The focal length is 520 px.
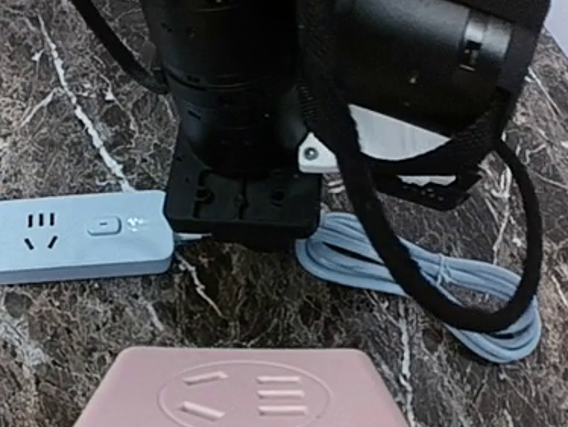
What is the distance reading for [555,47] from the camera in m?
0.520

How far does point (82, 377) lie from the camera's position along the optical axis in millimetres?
262

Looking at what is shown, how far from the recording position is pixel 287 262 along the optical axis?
12.76 inches

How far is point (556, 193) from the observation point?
41.4cm

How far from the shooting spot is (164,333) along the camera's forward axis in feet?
0.935

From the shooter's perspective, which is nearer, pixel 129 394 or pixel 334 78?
pixel 129 394

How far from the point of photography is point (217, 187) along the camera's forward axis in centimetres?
22.2

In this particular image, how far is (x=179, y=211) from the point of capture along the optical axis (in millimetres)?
217

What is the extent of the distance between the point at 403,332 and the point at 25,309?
232mm

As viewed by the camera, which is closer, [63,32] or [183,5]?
[183,5]

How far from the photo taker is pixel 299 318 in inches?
12.17

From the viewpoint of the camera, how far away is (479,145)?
0.138 m

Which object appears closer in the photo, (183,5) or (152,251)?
(183,5)

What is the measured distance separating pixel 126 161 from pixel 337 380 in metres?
0.267

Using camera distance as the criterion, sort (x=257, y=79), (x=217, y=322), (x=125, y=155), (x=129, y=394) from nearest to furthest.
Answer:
1. (x=129, y=394)
2. (x=257, y=79)
3. (x=217, y=322)
4. (x=125, y=155)

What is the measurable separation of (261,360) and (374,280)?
0.224 m

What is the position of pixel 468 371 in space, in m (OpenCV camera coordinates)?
(0.124, 0.102, 0.320)

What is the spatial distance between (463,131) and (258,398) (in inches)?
3.60

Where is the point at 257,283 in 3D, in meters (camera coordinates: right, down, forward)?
(-0.016, 0.042, 0.312)

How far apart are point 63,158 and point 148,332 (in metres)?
0.129

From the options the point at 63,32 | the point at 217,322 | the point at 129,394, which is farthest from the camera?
the point at 63,32

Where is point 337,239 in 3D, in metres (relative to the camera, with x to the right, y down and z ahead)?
(0.033, 0.015, 0.315)

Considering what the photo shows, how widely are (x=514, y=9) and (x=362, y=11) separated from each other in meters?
0.038
